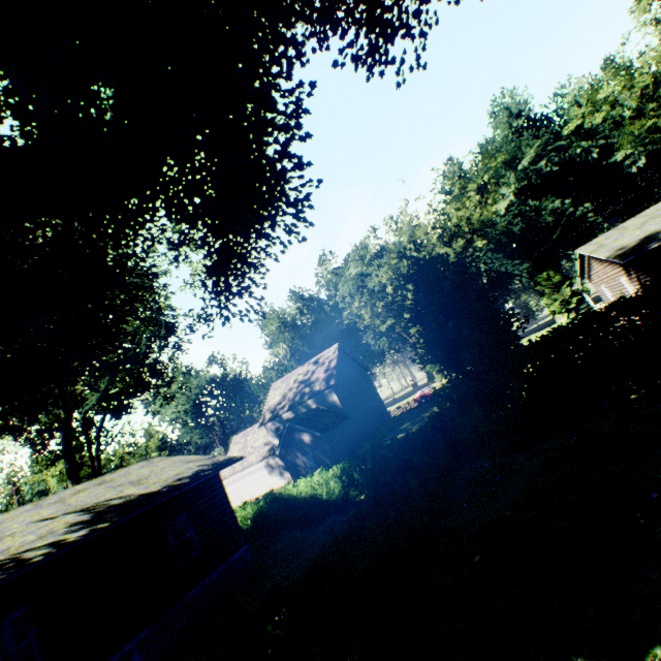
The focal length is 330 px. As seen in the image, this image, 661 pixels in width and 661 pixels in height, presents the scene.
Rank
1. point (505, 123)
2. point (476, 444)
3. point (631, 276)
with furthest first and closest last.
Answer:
1. point (505, 123)
2. point (631, 276)
3. point (476, 444)

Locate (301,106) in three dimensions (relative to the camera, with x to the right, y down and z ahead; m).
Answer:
(-1.10, -8.34, 12.32)

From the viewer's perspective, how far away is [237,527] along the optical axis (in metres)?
14.6

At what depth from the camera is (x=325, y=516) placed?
53.7 ft

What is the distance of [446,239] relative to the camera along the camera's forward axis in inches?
1442

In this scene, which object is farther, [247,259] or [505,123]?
[505,123]

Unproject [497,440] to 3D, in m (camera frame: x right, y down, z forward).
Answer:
(7.44, 4.91, 14.75)

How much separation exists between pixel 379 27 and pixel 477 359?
10966mm

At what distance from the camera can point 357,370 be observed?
4088cm

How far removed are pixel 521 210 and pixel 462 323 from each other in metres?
53.2

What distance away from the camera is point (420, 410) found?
39.4 metres

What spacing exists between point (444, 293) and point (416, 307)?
1.69 meters

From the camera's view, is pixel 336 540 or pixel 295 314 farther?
pixel 295 314

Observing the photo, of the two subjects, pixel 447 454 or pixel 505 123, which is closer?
pixel 447 454

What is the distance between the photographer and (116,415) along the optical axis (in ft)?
77.1

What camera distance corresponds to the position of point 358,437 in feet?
108

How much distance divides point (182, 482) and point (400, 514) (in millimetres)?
8559

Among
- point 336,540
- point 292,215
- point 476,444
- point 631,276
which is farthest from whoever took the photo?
point 631,276

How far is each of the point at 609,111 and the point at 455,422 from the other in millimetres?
39712

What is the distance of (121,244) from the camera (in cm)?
1239

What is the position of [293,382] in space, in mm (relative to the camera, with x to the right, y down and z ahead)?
(-4410, 6273, 39750)

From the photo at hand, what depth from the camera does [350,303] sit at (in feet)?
247

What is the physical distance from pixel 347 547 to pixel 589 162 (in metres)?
73.1
